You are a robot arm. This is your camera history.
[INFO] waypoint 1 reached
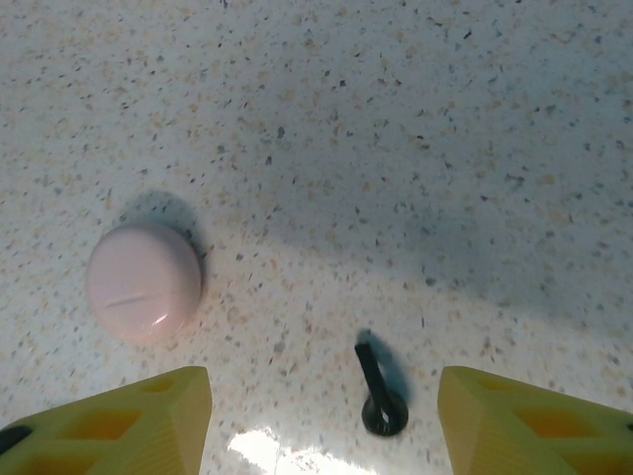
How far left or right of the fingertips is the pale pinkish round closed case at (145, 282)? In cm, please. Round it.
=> left: 7 centimetres
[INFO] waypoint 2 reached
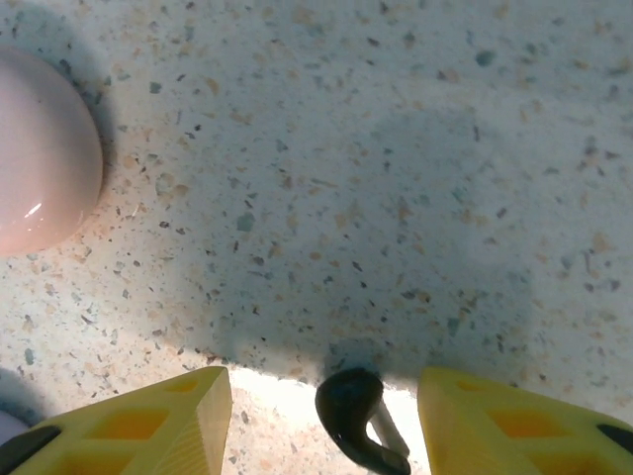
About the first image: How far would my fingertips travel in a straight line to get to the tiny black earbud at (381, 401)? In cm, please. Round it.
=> 5 centimetres
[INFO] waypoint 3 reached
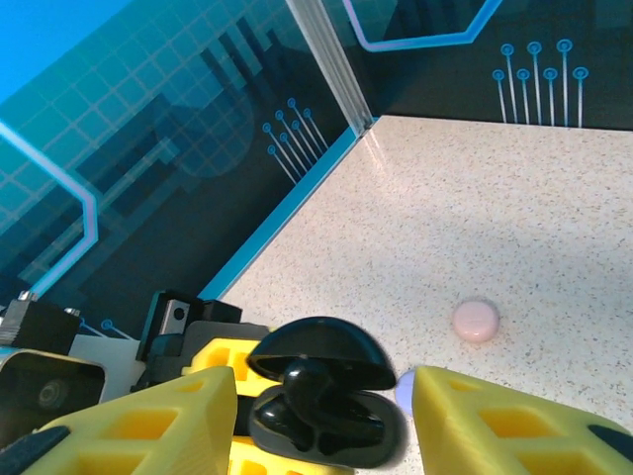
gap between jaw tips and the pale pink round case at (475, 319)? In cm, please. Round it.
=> 38 centimetres
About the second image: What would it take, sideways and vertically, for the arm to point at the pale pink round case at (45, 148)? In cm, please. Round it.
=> left: 6 centimetres, up: 5 centimetres
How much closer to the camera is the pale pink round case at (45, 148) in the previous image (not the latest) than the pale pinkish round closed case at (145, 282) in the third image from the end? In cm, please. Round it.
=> 6 centimetres
